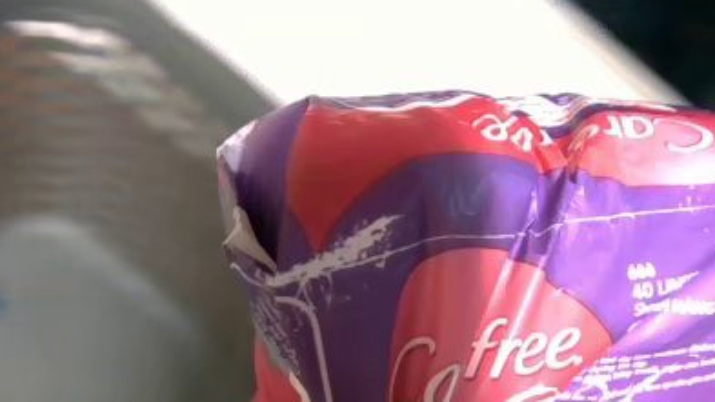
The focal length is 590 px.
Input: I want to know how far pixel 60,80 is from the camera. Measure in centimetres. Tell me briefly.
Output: Roughly 46.8 cm from the viewpoint.
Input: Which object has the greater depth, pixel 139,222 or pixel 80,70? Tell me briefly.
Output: That would be pixel 139,222.
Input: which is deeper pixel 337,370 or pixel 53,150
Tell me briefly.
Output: Pixel 53,150 is further.
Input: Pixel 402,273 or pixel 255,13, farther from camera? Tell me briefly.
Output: Looks like pixel 255,13.
